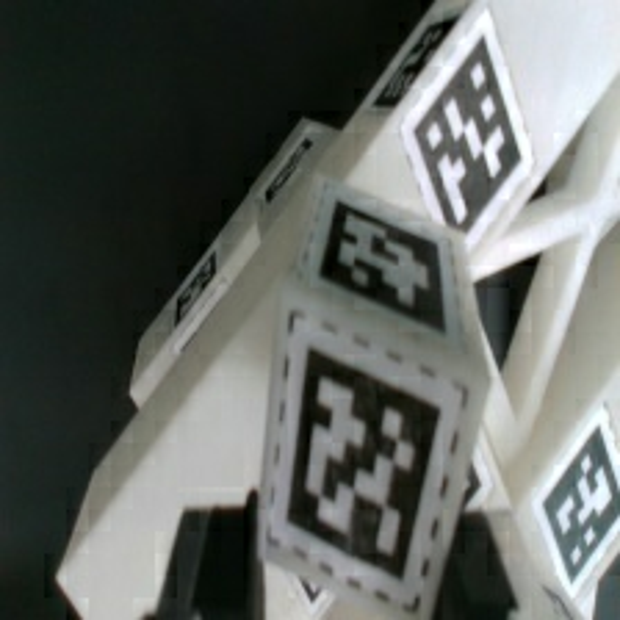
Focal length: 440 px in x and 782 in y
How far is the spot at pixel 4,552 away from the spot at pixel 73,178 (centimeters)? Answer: 11.2 centimetres.
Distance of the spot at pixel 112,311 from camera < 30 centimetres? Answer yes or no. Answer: Yes.
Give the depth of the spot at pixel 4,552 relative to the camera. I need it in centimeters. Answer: 21.1 centimetres.
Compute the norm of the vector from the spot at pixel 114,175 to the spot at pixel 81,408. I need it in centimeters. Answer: 6.4 centimetres.
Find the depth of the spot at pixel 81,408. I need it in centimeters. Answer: 20.3 centimetres.
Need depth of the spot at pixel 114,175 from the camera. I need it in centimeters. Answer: 18.7 centimetres.
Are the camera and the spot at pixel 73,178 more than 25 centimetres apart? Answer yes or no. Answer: No.
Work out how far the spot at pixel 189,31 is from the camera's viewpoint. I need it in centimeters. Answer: 18.0 centimetres.
